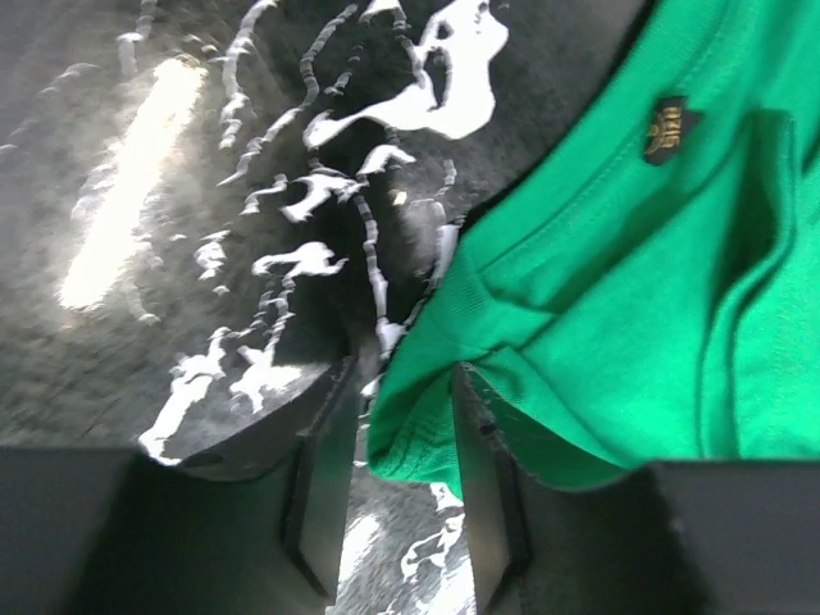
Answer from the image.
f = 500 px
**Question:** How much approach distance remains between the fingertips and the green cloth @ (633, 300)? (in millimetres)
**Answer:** That'd be 26 mm.

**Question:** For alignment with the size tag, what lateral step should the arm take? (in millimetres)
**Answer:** 75 mm right to line up with the size tag.

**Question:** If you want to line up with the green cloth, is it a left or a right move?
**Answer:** Right, as far as I can tell.

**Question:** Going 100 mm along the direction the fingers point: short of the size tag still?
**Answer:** No

